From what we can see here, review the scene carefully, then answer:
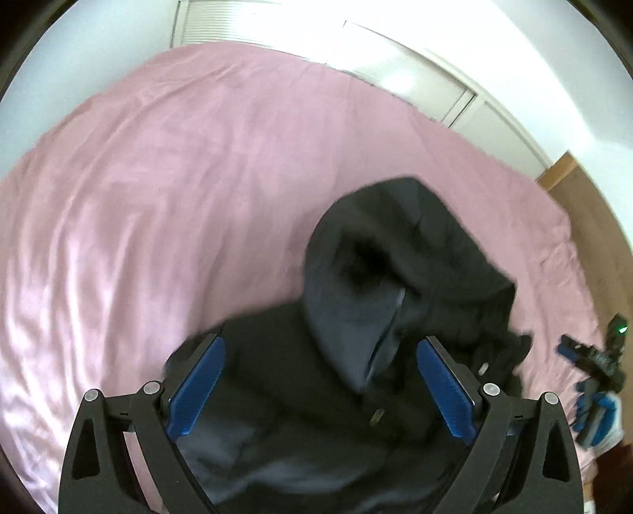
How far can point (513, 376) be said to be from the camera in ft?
0.933

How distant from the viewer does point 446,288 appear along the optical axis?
0.923 ft

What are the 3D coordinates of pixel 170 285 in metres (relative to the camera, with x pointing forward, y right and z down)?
(0.206, -0.145, 0.016)

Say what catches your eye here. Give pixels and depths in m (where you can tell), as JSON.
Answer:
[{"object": "black jacket", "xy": [395, 276]}, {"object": "pink-sheeted bed", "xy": [190, 166], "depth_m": 0.274}]

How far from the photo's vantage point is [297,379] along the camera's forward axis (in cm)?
18.5

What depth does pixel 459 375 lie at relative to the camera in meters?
0.073

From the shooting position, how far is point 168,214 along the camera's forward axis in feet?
0.770

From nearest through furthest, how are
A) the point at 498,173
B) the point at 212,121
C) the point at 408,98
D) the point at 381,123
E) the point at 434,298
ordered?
the point at 434,298, the point at 212,121, the point at 381,123, the point at 498,173, the point at 408,98

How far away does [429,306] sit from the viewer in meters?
0.250

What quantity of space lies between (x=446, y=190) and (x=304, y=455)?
55.7 cm

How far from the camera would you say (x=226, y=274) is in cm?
23.6

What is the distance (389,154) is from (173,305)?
0.476 metres

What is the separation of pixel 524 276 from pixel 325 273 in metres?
0.613

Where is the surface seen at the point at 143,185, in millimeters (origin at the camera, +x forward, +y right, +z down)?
(232, -218, -102)

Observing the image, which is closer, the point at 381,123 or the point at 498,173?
the point at 381,123

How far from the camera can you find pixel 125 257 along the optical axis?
0.633ft

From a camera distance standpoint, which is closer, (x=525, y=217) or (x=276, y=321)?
(x=276, y=321)

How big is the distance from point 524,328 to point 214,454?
0.606 meters
